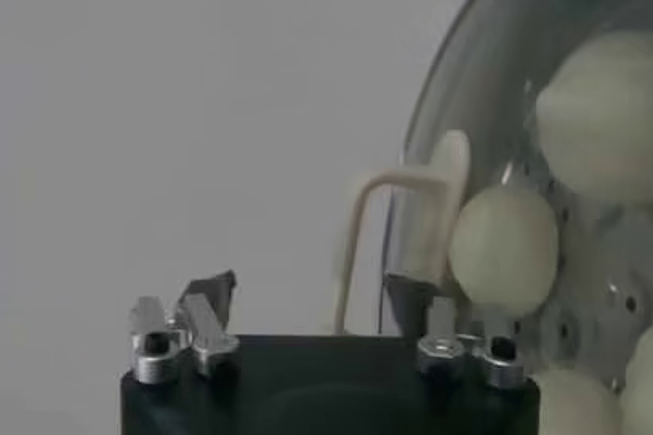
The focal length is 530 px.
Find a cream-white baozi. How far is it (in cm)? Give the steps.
Position in the image: (639, 155)
Edges: (623, 32), (623, 203)
Size in the image = 203 - 32 = 171 px
Actual size: about 7.9 cm
Distance = focal length * actual size / size in the image = 530 * 7.9 / 171 = 24.5 cm
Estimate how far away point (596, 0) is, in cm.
24.5
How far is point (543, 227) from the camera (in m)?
0.28
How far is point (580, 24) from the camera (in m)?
0.26
